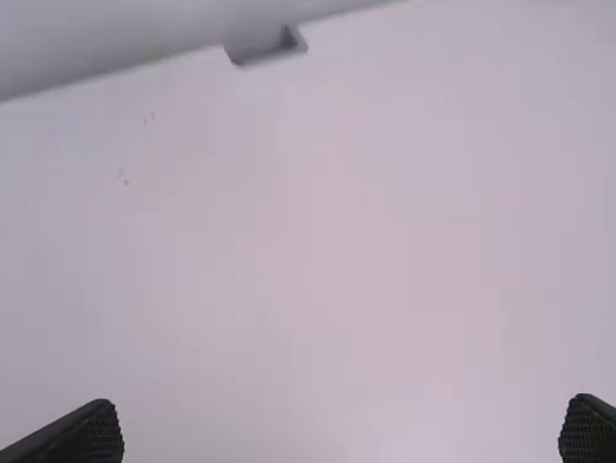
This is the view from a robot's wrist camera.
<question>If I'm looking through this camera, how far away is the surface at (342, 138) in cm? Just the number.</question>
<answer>35.4</answer>
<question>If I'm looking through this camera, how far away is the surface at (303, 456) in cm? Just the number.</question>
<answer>24.9</answer>
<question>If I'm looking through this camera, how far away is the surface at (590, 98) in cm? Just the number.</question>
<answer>39.6</answer>
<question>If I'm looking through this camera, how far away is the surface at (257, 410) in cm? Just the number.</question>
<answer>25.9</answer>
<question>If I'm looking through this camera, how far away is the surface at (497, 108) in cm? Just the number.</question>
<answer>38.1</answer>
